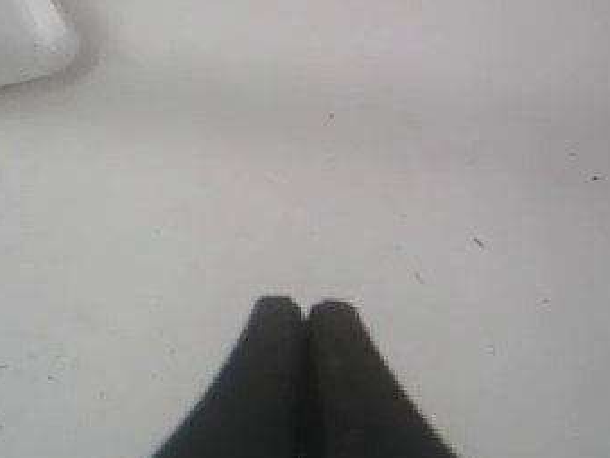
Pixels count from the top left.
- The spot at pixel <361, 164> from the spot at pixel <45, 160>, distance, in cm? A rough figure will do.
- 14 cm
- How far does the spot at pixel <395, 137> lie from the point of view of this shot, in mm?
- 422 mm
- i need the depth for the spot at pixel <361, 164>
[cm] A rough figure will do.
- 40 cm
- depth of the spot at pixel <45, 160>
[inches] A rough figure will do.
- 15 in
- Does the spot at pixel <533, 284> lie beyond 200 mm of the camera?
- yes
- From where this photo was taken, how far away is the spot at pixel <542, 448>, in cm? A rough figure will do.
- 30 cm
